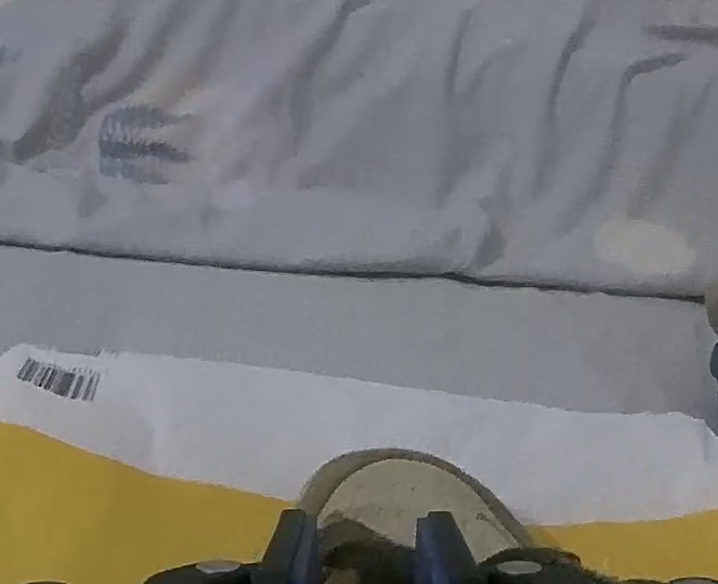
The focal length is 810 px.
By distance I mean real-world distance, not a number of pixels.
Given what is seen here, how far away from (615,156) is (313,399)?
538 millimetres

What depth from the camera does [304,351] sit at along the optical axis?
0.440 metres

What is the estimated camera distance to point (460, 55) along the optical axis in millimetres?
808

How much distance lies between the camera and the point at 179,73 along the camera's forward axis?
28.42 inches

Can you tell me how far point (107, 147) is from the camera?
0.653 meters

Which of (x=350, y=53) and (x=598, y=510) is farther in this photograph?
(x=350, y=53)

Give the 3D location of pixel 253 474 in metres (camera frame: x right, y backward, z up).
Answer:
(-0.041, -0.306, -0.070)

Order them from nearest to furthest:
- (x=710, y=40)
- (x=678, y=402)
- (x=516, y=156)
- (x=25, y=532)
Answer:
(x=25, y=532), (x=678, y=402), (x=516, y=156), (x=710, y=40)

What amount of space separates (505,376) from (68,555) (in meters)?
0.284

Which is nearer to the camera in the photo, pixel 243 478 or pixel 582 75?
pixel 243 478

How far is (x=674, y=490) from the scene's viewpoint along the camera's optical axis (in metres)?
0.332

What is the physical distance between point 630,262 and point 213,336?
0.402 meters

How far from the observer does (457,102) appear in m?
0.777

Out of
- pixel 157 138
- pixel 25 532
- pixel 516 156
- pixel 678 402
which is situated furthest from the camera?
pixel 516 156

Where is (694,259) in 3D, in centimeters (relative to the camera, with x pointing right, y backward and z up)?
(30.8, -70.0, 3.2)

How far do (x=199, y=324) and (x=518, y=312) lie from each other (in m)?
0.227

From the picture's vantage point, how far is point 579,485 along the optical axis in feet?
1.091

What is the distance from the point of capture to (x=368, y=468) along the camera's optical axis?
0.265 metres

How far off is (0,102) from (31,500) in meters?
0.490

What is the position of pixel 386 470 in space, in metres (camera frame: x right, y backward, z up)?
(0.009, -0.264, -0.059)

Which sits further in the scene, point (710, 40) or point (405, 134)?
point (710, 40)

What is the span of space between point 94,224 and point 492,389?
11.21 inches

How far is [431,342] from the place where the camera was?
482 millimetres
